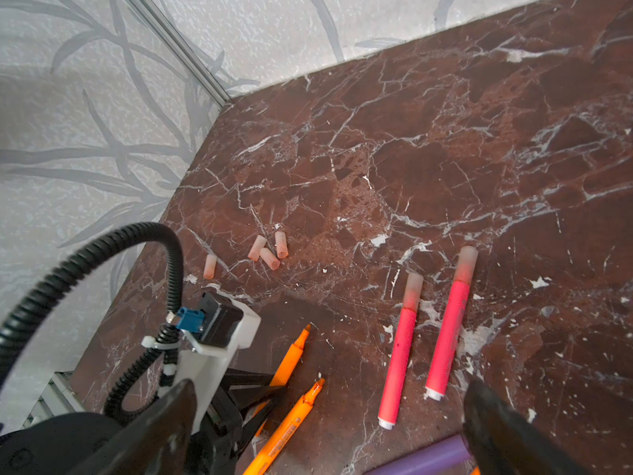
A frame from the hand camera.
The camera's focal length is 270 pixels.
Query: How far in front of the end effector tip, along its axis, is the pen cap at (467, 258)? Give it in inches.
Result: 6.4 inches.
Query: Does the orange pen at (290, 431) appear on the left or right relative to the tool tip?
Result: Left.
Query: How far ahead, along the approach direction, is the orange pen at (290, 431) from the gripper fingers? Give it in inches.
Result: 3.8 inches.
Query: In gripper-forward terms, how far away is the pink-red pen at (437, 380) from the tips? Give it in inches.
Result: 3.5 inches.
Query: How far across, left or right, is the pink-red pen at (437, 380) from the jaws? Give it in inches.
Result: 3.8 inches right.
Query: Can you confirm the pen cap at (467, 258) lies to the right of the end effector? (Y/N)
Result: Y.
